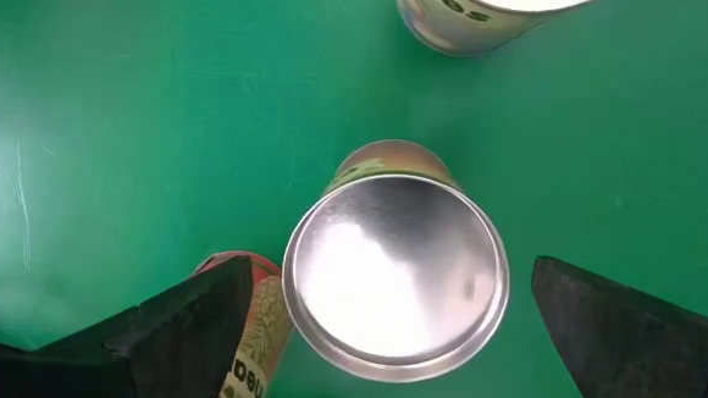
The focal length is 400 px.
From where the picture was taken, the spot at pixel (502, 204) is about 21.5 cm away.
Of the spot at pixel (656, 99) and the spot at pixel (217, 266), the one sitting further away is the spot at pixel (656, 99).
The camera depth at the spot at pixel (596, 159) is 20.5 cm.
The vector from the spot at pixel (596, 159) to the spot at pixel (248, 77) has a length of 18.8 cm.
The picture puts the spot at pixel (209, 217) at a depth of 23.2 cm.
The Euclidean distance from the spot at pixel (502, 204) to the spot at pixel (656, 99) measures 9.0 cm.
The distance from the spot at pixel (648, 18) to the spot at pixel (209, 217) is 24.9 cm.
